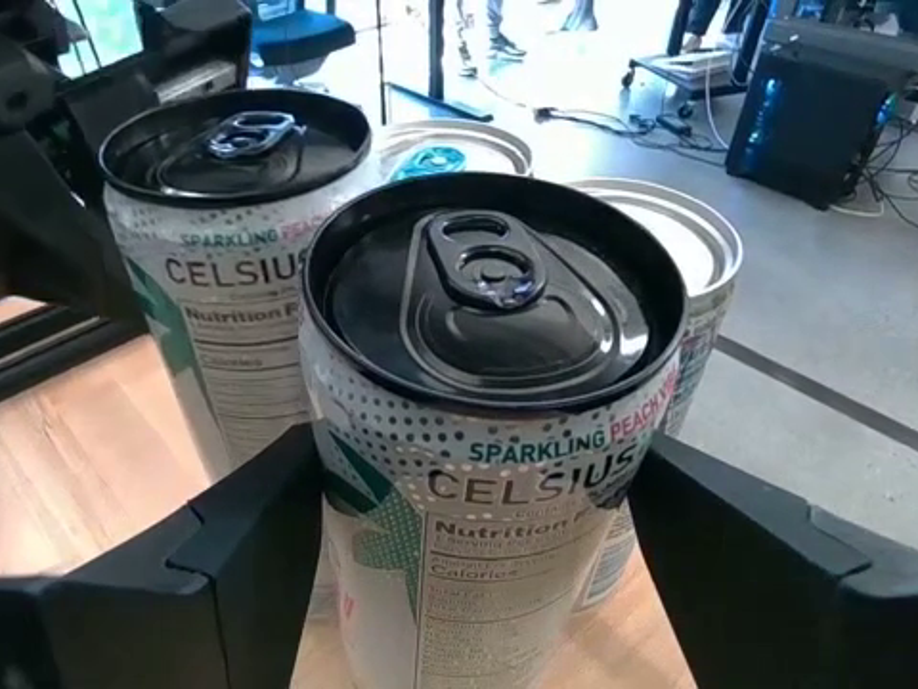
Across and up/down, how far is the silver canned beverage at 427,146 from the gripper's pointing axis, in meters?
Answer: 0.012 meters to the left, then 0.047 meters up
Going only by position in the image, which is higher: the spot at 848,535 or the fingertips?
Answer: the fingertips
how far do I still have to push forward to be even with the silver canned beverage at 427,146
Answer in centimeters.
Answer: about 8.3 centimeters
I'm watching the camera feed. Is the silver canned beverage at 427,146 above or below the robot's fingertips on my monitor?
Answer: above
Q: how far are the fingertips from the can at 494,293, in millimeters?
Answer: about 38 millimeters
